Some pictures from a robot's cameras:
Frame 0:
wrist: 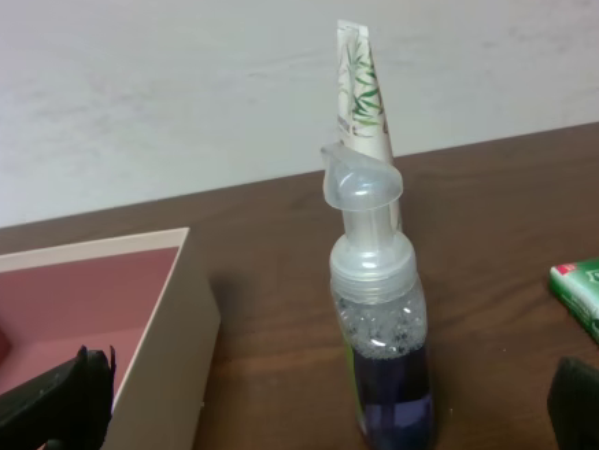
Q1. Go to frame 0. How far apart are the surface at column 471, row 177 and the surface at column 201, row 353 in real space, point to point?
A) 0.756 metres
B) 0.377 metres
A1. B

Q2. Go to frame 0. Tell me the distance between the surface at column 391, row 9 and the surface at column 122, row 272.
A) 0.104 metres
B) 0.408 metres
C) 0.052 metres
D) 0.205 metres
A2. B

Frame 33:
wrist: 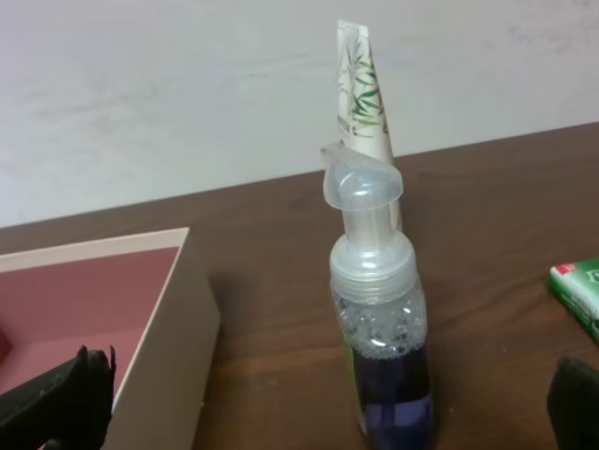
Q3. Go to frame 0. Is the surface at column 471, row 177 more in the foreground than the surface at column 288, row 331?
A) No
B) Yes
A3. A

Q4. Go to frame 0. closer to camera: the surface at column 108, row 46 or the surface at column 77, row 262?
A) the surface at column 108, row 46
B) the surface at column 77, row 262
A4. B

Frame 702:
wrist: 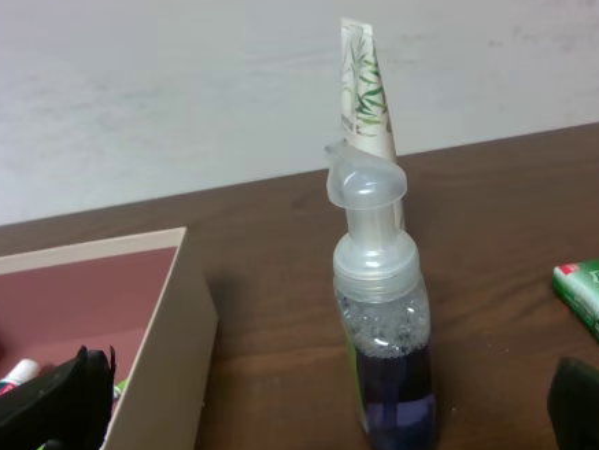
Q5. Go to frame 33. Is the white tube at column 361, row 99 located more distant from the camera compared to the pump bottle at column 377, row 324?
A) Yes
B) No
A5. A

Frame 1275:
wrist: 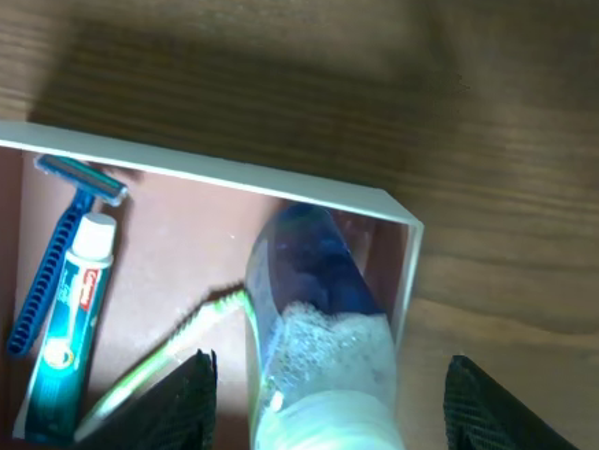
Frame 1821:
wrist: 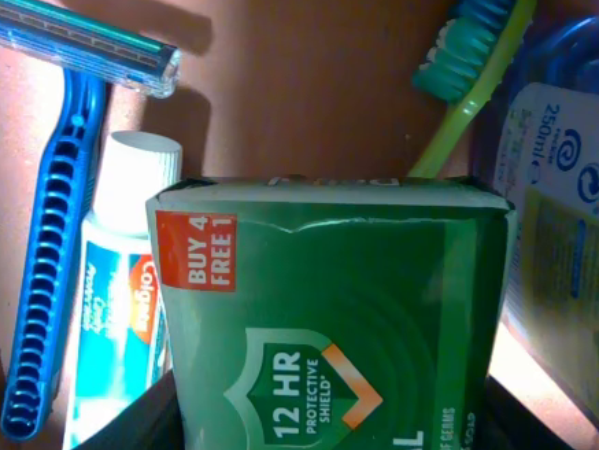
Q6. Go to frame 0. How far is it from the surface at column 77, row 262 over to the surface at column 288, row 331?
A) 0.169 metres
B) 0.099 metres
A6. A

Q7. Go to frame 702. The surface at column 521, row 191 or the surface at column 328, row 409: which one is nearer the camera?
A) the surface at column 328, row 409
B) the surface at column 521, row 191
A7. A

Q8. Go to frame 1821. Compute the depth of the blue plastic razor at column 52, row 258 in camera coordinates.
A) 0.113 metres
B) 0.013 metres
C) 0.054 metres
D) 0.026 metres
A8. A

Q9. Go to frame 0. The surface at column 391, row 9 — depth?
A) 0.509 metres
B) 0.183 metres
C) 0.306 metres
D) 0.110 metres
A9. A

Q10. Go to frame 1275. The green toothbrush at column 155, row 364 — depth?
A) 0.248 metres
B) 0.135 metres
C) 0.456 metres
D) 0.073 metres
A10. A

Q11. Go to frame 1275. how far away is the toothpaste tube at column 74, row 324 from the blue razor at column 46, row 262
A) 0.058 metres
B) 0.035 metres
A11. B

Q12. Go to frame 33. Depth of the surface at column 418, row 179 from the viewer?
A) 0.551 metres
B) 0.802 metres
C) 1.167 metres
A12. A

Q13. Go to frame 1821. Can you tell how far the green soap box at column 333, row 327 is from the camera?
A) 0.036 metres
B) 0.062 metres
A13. B

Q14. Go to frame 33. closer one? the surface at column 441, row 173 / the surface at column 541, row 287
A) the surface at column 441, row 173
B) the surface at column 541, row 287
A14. B

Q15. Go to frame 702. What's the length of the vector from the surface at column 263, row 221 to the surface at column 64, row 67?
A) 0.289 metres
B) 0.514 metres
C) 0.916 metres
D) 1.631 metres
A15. A

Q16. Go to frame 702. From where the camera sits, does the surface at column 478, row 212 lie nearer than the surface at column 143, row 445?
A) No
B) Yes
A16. A

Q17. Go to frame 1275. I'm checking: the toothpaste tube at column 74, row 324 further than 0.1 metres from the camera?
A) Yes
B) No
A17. A

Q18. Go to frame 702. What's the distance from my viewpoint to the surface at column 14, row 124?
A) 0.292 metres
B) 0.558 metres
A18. B

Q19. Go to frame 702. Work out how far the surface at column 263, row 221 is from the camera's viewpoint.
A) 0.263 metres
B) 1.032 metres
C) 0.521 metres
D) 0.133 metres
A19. C

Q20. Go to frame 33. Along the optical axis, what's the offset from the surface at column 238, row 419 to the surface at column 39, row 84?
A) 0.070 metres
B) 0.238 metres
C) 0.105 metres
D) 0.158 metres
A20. B

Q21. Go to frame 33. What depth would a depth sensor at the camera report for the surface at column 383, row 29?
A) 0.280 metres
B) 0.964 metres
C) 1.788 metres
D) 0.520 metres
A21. D

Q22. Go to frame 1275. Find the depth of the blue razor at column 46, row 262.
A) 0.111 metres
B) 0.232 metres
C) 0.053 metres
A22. B

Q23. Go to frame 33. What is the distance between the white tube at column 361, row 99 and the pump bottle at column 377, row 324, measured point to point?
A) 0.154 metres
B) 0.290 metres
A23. A

